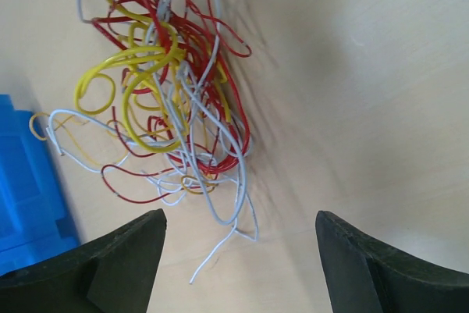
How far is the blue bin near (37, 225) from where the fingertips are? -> 0.272 meters
